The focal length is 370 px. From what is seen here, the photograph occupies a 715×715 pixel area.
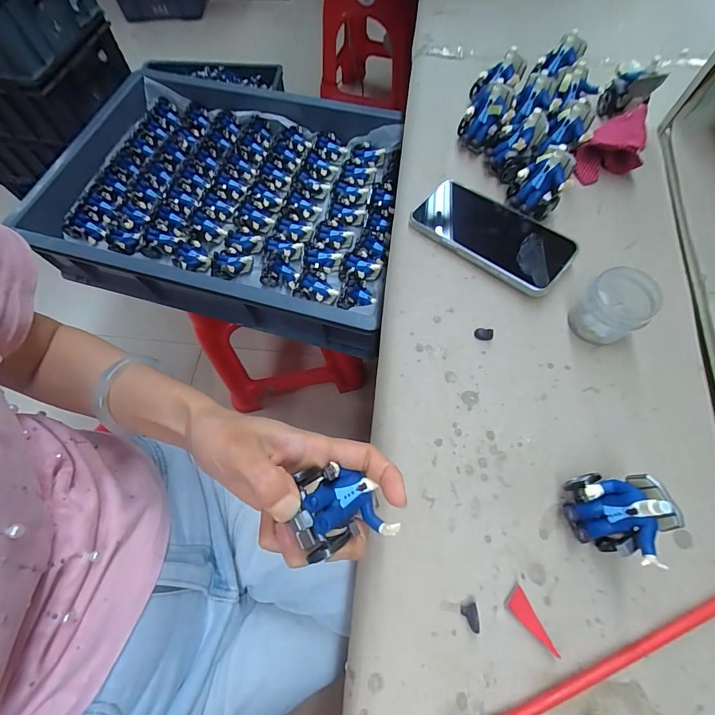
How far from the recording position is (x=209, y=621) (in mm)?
353

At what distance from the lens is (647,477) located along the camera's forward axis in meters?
0.236

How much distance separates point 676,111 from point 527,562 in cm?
51.2

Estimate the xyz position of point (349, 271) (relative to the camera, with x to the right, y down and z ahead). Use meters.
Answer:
(-0.013, -0.135, 0.577)

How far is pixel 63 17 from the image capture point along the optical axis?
1090mm

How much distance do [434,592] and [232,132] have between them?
2.729ft

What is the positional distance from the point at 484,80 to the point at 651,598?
1.756 feet

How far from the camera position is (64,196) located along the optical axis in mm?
642

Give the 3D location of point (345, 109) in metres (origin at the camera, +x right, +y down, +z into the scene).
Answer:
(-0.022, -0.465, 0.688)

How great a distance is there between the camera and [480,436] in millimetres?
302

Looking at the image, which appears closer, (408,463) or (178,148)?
(408,463)

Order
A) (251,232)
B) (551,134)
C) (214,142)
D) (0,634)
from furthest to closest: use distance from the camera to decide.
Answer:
(214,142)
(251,232)
(551,134)
(0,634)

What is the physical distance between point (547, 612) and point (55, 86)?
163.2cm

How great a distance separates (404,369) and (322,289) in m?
0.277

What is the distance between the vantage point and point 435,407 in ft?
1.017

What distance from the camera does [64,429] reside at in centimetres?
33.6

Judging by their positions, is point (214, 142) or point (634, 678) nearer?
point (634, 678)

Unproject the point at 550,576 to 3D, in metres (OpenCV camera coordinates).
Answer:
(0.137, 0.155, 0.261)

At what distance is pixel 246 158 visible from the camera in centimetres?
69.4

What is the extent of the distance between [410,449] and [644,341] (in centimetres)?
23.9

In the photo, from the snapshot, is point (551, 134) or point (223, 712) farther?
point (551, 134)

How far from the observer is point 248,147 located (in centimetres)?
69.4

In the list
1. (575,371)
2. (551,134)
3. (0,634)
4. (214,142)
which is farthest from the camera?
(214,142)
